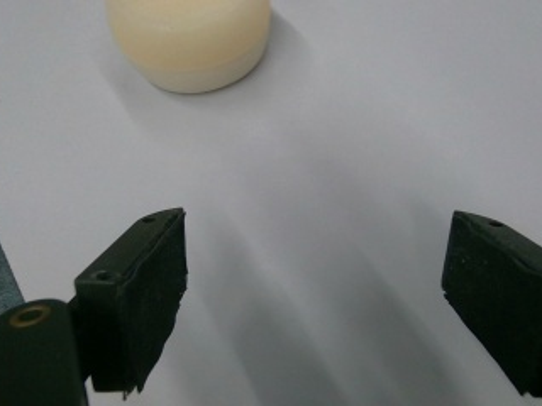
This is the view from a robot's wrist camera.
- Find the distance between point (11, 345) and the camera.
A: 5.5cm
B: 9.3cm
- A: 5.5cm
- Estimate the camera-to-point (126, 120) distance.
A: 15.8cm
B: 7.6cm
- A: 15.8cm
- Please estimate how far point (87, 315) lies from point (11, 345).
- 1.1cm
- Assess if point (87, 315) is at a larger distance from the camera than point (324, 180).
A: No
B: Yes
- A: No
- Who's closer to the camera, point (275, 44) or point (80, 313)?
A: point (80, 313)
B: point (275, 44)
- A: point (80, 313)
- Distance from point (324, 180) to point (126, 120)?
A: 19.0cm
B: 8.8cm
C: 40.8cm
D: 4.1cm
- B: 8.8cm
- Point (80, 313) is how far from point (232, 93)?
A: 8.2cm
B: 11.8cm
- B: 11.8cm
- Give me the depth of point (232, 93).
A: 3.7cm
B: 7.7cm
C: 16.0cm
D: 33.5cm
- C: 16.0cm
